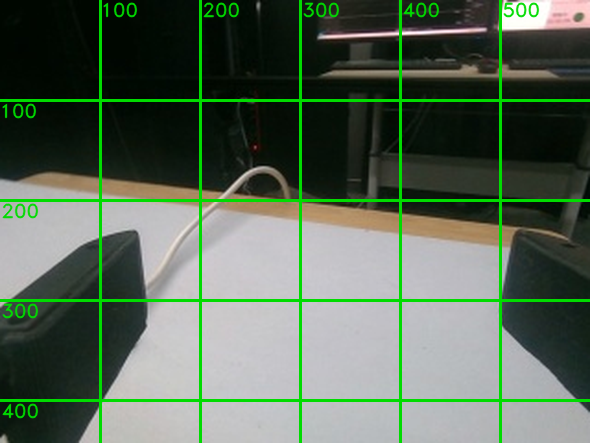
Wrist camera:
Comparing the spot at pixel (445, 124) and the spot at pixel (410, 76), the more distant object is the spot at pixel (445, 124).
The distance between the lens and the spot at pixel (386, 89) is 107.2cm.
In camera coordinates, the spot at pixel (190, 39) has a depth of 158.1cm.
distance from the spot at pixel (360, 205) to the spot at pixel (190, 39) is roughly 105.8cm
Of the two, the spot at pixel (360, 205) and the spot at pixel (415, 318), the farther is the spot at pixel (360, 205).
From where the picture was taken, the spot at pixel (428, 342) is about 26.8cm away.
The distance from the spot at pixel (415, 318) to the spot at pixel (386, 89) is 90.0cm.
